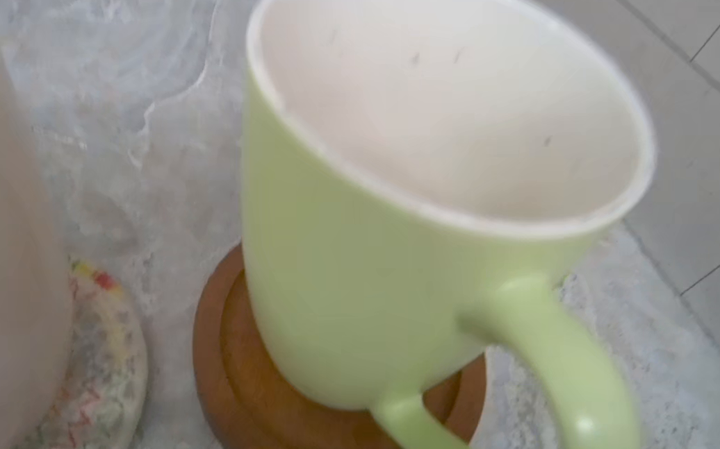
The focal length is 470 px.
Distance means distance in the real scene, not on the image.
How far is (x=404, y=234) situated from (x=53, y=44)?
0.264 metres

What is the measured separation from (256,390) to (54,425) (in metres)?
0.064

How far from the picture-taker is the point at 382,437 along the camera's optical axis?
15.1 cm

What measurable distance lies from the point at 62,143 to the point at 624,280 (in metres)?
0.275

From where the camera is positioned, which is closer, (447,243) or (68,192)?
(447,243)

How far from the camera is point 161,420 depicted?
14.7 cm

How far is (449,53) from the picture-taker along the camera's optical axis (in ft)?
0.435

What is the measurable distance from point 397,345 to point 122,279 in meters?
0.126

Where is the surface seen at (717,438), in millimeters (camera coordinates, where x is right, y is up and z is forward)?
(144, -82, 196)

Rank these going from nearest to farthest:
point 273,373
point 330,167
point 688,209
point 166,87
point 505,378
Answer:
point 330,167, point 273,373, point 505,378, point 166,87, point 688,209

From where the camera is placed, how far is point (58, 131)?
0.214 meters

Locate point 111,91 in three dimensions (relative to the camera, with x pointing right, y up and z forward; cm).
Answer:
(-12.9, 6.3, 23.8)

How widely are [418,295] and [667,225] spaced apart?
0.977 ft

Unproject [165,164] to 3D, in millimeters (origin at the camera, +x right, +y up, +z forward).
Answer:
(-93, 26, 216)

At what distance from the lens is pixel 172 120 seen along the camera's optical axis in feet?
0.772

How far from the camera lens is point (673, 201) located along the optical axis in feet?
1.031

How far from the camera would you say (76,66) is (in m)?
0.243

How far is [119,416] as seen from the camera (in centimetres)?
14.2

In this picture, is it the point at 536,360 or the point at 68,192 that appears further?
the point at 68,192

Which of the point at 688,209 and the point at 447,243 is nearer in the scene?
the point at 447,243

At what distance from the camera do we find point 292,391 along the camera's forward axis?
6.04 inches

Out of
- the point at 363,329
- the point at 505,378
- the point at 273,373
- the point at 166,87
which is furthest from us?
the point at 166,87

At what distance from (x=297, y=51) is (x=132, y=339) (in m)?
0.113
